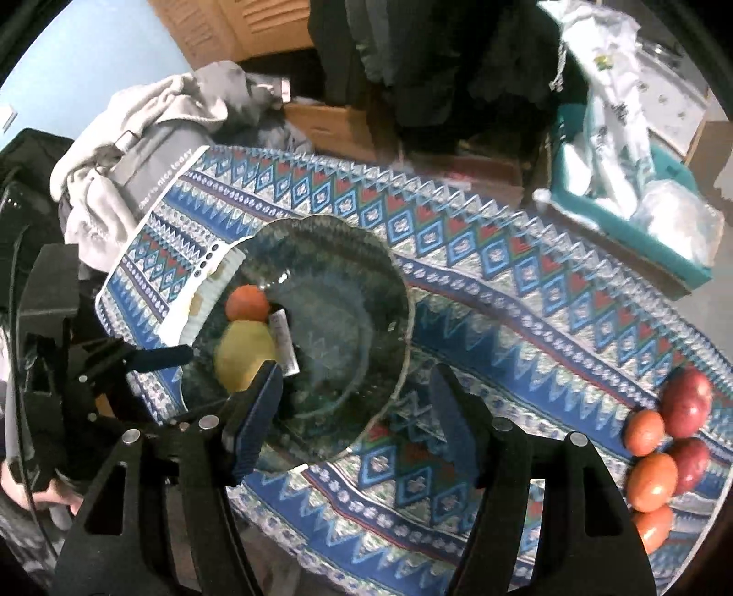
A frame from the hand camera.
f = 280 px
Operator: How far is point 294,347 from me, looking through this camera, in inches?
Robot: around 11.0 inches
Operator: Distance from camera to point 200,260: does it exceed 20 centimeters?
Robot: yes
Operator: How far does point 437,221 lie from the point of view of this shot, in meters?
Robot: around 0.283 meters
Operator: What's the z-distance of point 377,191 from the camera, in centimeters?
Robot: around 31.2 centimeters
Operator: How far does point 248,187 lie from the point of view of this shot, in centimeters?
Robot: around 38.3 centimeters
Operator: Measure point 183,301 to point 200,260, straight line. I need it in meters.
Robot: around 0.071 meters
